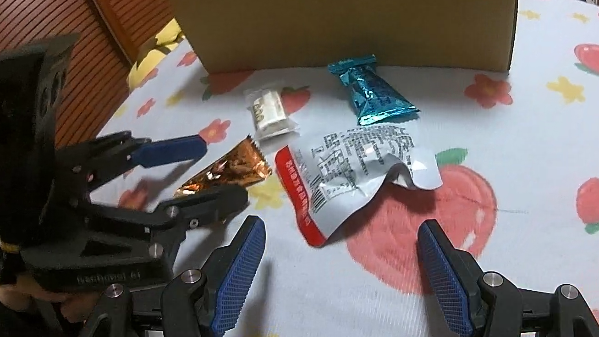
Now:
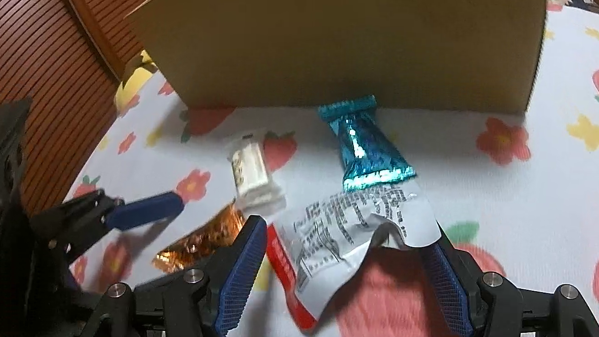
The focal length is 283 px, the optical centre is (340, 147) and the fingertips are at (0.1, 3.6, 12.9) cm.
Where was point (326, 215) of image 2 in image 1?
[346, 147]
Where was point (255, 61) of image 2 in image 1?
[277, 24]
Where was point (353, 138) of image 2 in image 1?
[362, 83]
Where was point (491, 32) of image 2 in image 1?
[472, 0]
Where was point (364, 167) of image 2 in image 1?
[375, 107]
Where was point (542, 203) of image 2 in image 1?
[523, 138]
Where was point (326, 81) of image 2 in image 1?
[336, 42]
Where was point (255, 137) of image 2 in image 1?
[274, 88]
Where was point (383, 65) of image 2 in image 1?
[384, 28]
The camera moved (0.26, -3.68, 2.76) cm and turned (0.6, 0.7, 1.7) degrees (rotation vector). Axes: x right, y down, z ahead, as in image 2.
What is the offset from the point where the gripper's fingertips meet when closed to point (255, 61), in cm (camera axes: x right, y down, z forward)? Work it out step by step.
Match in image 1: (277, 24)
Lens distortion: too large to triangulate
Depth by eye ≈ 18.6 cm
Right of the camera ≈ -6.0 cm
Down from the camera ≈ -6.1 cm
Offset = (right, down, depth) - fingertips = (-6.0, -6.1, 18.6) - (0.1, 3.6, 12.9) = (-6.1, -9.7, 5.7) cm
Between the fingers? no
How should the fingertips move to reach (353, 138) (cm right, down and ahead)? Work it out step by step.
Match in image 1: (362, 83)
Lens distortion: small
Corrected for the turn = (362, 83) rotated by (-0.6, -0.7, -1.7) degrees = (357, 86)
Disparity in y = 86 - 138 = -52 px
Pixels from centre = 86 - 147 = -61 px
Depth = (focal length · move down - pixels from centre · move ahead) / disparity = (283 · (-3.68) - (-61) · 2.76) / (-52) = (-1041.44 - (-168.36)) / (-52) = -873.08 / (-52) = 16.8 cm
Right of the camera = (x - centre x) · depth / focal length = (353 - 340) · 16.8 / 283 = 0.8 cm
Down from the camera = (y - centre y) · depth / focal length = (138 - 147) · 16.8 / 283 = -0.5 cm
Offset = (right, down, depth) - fingertips = (0.8, -0.5, 16.8) - (0.1, 3.6, 12.9) = (0.7, -4.1, 3.9) cm
Between the fingers? no
